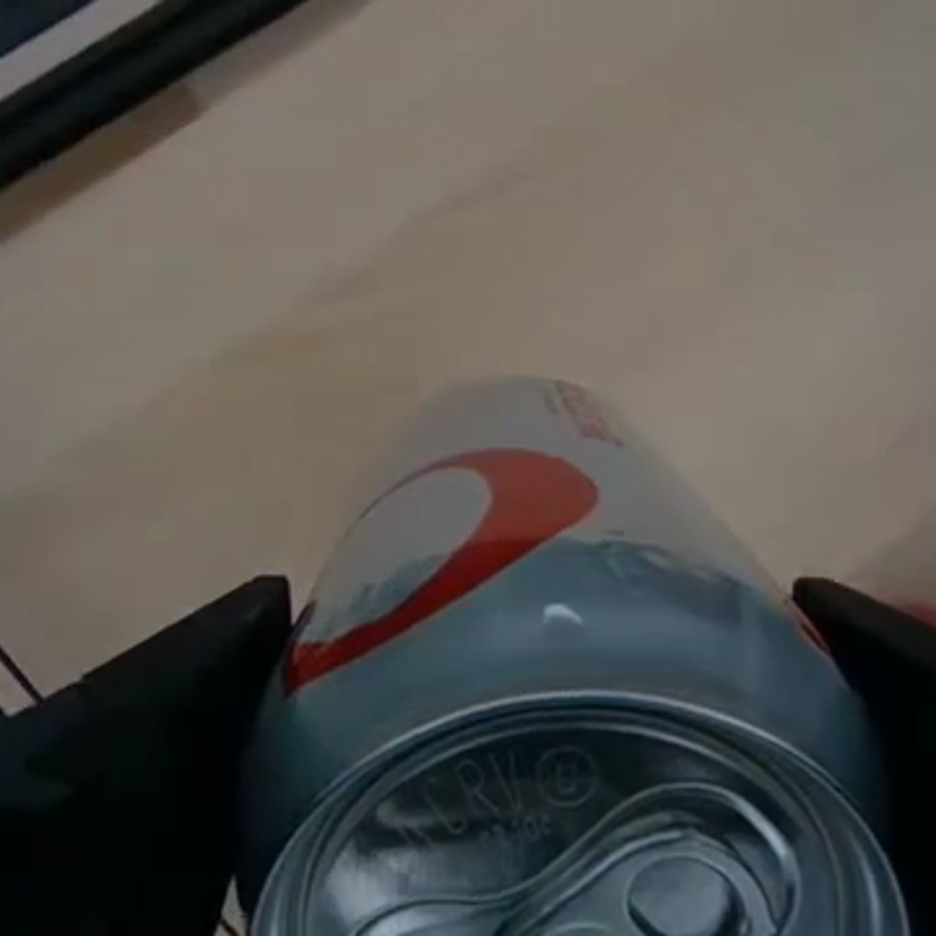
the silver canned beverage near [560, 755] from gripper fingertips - 1.6 in
